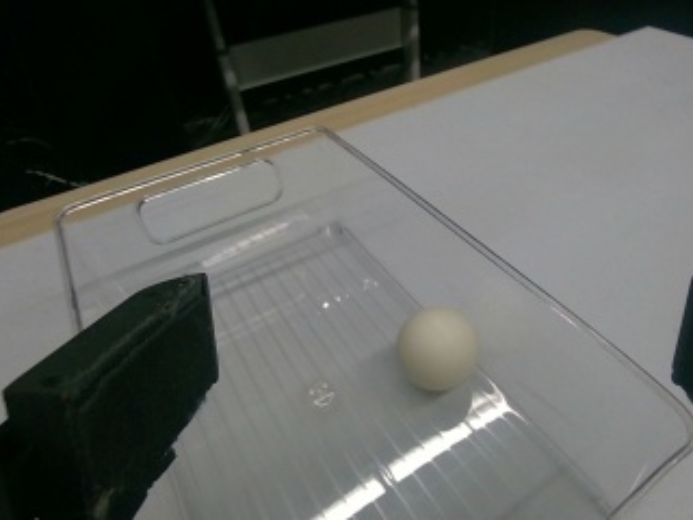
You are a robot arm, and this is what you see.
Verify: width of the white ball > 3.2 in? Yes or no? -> no
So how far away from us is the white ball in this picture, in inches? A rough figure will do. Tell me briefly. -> Looks like 9 in.
